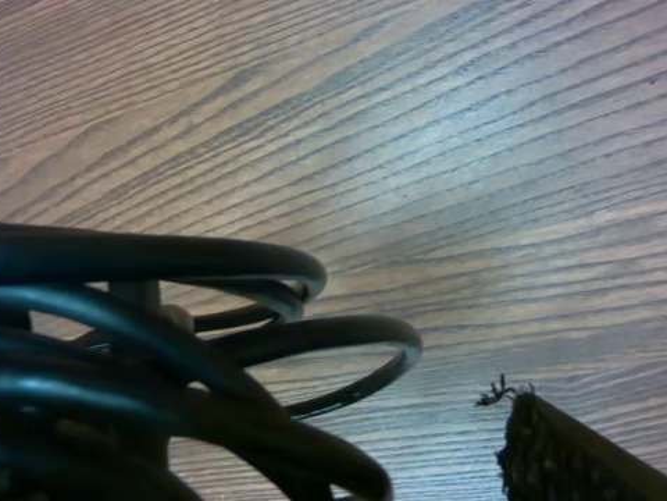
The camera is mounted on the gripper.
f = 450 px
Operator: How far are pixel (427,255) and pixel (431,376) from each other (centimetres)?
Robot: distance from pixel (427,255) to pixel (431,376) is roughly 6.2 centimetres
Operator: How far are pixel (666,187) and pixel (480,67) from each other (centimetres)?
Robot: distance from pixel (666,187) to pixel (480,67) is roughly 10.0 centimetres
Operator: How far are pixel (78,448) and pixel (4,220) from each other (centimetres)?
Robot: distance from pixel (78,448) to pixel (4,220) is roughly 28.1 centimetres
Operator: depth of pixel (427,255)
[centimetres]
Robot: Pixel (427,255) has a depth from the camera of 22.6 centimetres.
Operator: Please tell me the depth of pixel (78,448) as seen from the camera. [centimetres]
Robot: The camera is separated from pixel (78,448) by 6.4 centimetres.
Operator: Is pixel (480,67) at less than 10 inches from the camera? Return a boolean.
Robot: True
